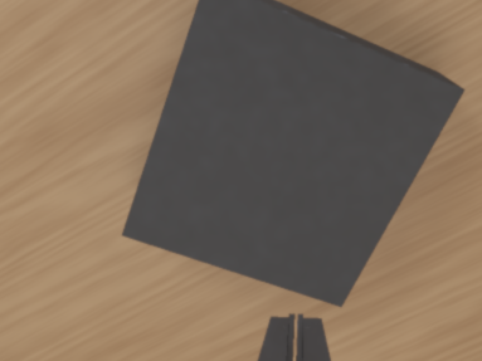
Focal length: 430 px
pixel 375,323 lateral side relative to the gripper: right
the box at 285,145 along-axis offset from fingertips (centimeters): 11.6
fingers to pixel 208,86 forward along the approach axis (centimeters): 11.4
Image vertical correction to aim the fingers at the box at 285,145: up
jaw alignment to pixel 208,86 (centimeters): 4.7 to the left; 4.6 up
